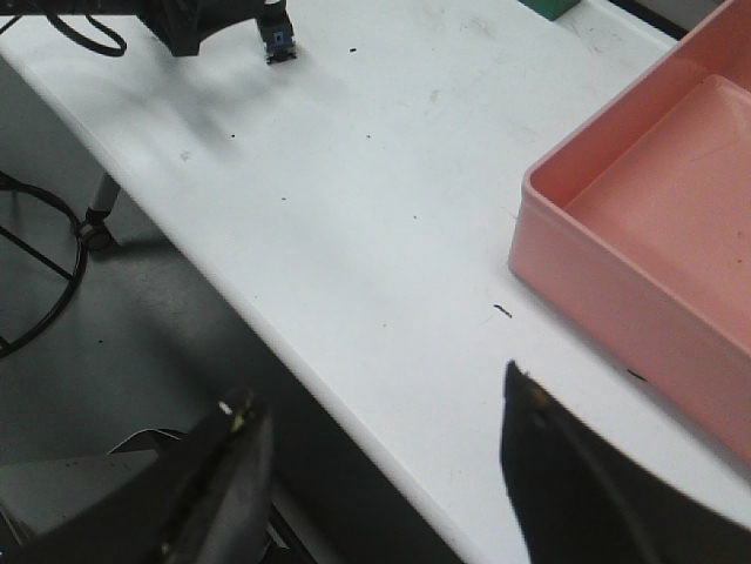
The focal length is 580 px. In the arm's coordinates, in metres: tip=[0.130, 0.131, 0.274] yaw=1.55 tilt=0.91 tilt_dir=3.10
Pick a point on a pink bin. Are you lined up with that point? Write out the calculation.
Pink bin: at (631, 237)
Where the gripper would land if lowered vertically: (377, 557)
Gap right in the picture ≈ 0.200 m
Gap up in the picture ≈ 0.216 m
Picture right, in the arm's axes = (cos(yaw), sin(yaw)) = (cos(1.55), sin(1.55)) = (0.021, 1.000)
Picture up, in the arm's axes = (-sin(yaw), cos(yaw)) = (-1.000, 0.021)
Move = gap right × picture right + gap up × picture up = 0.200 × (0.021, 1.000) + 0.216 × (-1.000, 0.021) = (-0.212, 0.205) m
Target = tip + move = (0.130, 0.131) + (-0.212, 0.205) = (-0.082, 0.336) m
Distance to move = √((-0.212)² + 0.205²) = 0.295 m
Lined up (within 0.02 m)? 0.295 ≥ 0.02, so no
